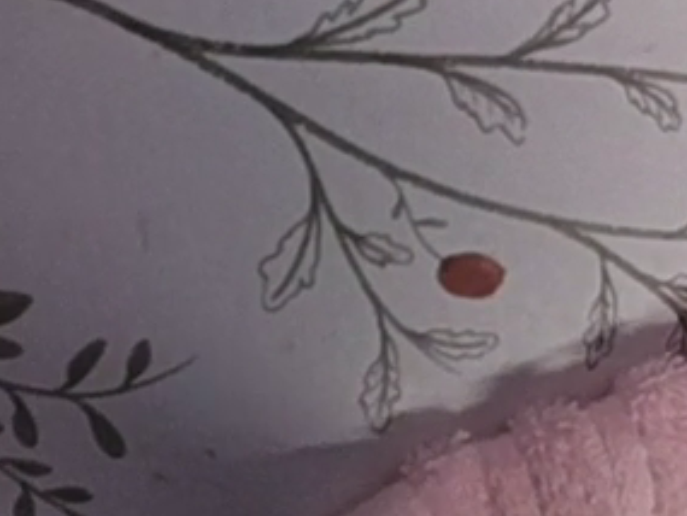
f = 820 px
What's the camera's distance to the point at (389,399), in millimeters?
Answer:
Approximately 96 millimeters.
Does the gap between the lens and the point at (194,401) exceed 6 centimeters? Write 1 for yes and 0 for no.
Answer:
1
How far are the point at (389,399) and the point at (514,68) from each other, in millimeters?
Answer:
Approximately 41 millimeters.
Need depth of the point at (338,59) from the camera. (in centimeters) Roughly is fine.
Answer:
Approximately 8 centimeters.
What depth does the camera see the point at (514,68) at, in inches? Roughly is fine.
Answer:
Approximately 3 inches.
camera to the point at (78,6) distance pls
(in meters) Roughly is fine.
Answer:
Approximately 0.08 meters.
